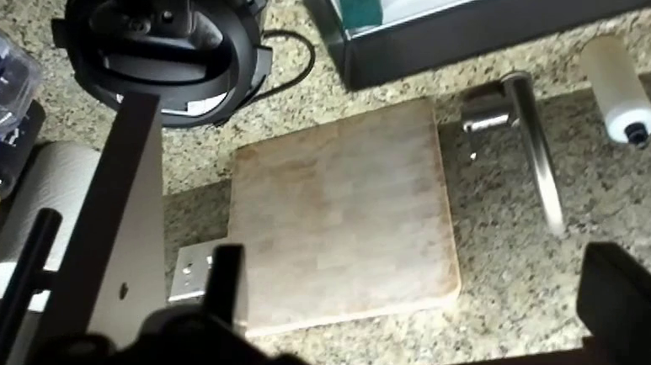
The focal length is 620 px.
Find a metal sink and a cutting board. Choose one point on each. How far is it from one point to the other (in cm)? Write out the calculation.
Metal sink: at (518, 21), depth: about 102.8 cm
Cutting board: at (341, 216), depth: about 99.8 cm
Gap across the image: about 43.9 cm
Depth gap = 102.8 - 99.8 = 3.0 cm
Distance = sqrt(gap across the image^2 + depth gap^2) = sqrt(43.9^2 + 3.0^2) = 44.0 cm
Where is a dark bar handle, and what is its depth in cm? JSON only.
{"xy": [5, 325], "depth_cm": 26.4}
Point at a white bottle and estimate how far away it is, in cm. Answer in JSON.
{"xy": [612, 81], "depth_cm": 91.1}
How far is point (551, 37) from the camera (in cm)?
97.4
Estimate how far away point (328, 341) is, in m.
0.921
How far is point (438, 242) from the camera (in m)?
0.904
